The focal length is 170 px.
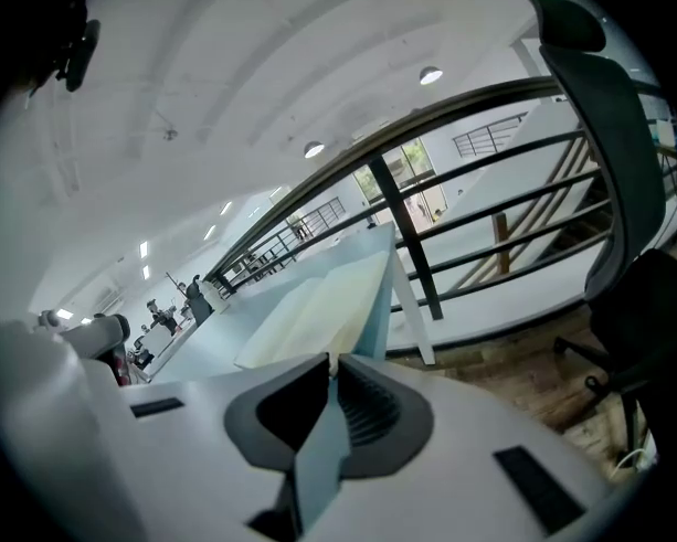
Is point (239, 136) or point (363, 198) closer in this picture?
point (239, 136)

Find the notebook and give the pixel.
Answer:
(311, 308)

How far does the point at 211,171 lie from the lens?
2.81 metres

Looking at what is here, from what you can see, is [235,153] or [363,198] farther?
[363,198]

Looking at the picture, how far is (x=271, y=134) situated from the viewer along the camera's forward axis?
11.902 ft

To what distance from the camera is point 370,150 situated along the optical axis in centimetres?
48.0

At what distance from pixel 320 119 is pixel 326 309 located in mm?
6056

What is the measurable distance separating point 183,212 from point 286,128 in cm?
357.3

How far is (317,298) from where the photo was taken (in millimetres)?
296

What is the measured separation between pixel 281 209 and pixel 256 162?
473.7 cm

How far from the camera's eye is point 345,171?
548 mm

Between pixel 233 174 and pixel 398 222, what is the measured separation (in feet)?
14.38

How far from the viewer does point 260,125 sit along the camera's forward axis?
307.9 cm

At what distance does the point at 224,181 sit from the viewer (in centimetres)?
305.7

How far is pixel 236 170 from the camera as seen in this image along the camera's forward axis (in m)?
3.38

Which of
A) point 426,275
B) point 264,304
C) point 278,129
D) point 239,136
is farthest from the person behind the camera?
point 278,129

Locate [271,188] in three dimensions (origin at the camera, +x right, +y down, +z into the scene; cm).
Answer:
(-189.5, -234.9, 423.5)

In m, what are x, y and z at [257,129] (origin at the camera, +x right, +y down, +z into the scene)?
(-1.997, -3.550, 3.182)
